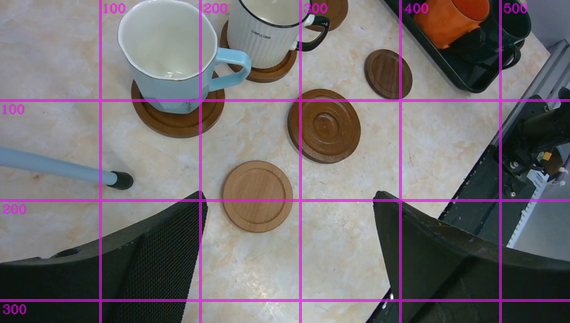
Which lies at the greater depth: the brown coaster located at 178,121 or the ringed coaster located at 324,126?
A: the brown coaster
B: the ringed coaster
B: the ringed coaster
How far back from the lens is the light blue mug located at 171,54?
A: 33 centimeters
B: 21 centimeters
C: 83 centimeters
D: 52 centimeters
A: 33 centimeters
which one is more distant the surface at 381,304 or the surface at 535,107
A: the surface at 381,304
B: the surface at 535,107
B: the surface at 535,107
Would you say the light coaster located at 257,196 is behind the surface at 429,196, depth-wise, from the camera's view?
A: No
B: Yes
A: No
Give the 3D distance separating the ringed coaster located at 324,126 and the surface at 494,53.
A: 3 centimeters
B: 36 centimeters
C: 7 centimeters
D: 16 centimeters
B: 36 centimeters
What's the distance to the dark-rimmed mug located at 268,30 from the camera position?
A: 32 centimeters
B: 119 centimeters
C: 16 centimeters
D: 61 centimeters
A: 32 centimeters
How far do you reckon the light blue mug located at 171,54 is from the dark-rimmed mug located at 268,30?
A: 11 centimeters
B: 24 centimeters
A: 11 centimeters
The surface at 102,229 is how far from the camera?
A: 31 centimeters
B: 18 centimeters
A: 31 centimeters
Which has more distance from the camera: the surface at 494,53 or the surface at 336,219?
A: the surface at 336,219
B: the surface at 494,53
B: the surface at 494,53
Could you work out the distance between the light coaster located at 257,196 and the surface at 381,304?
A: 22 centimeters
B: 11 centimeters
A: 22 centimeters
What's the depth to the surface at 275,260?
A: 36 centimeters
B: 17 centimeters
A: 36 centimeters
